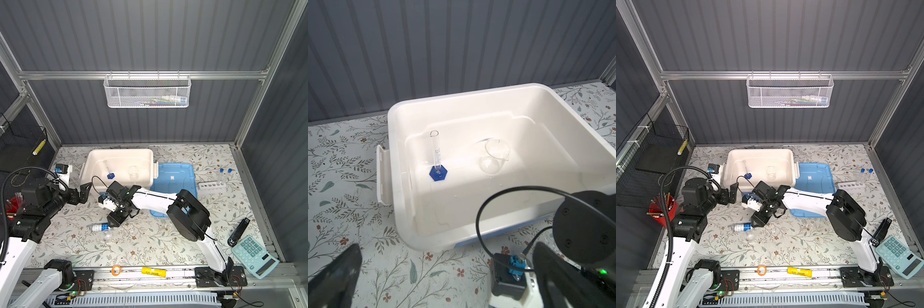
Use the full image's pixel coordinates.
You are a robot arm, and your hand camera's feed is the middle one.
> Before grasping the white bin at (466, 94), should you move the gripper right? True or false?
True
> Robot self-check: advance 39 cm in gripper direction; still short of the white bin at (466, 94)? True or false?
False
